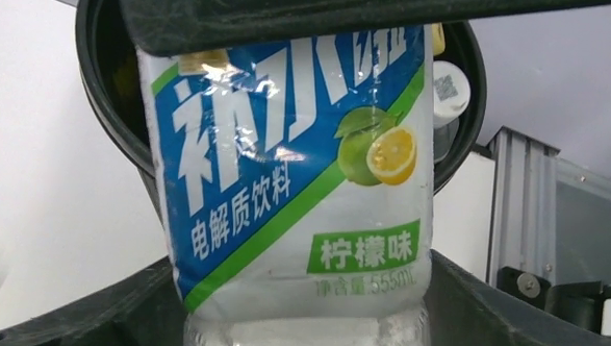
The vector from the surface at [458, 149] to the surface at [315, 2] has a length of 19.6 cm.
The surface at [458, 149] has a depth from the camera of 25.0 cm.
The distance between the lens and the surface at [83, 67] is 22.5 cm.
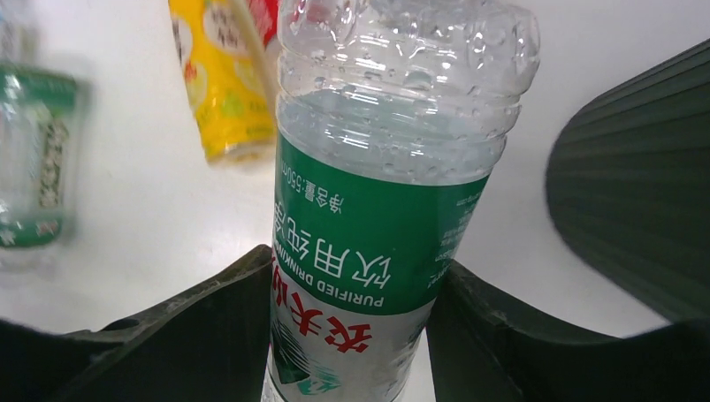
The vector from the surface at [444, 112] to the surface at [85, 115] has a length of 44.9 cm.
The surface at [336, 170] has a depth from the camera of 8.1 cm.
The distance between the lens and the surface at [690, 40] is 33.8 cm.
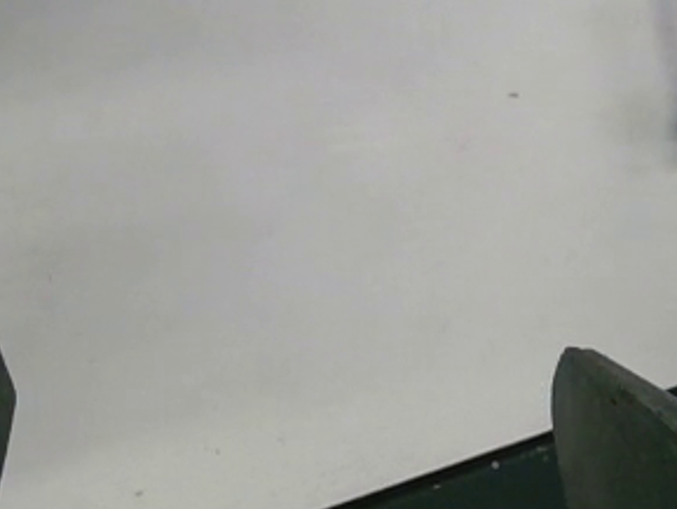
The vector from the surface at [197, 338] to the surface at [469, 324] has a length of 11.5 cm.
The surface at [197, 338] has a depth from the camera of 31.9 cm.
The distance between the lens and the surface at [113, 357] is 30.4 cm.
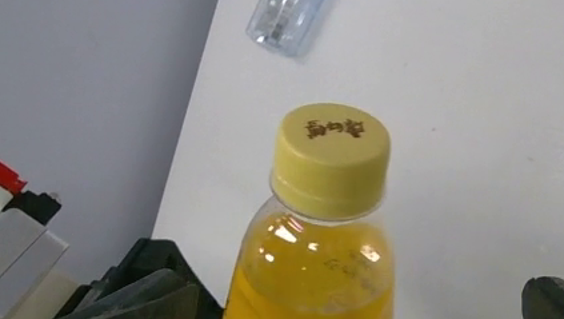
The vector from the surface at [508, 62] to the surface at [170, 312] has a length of 35.4 cm.
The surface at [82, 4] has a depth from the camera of 73.6 cm.
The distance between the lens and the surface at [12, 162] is 74.5 cm.
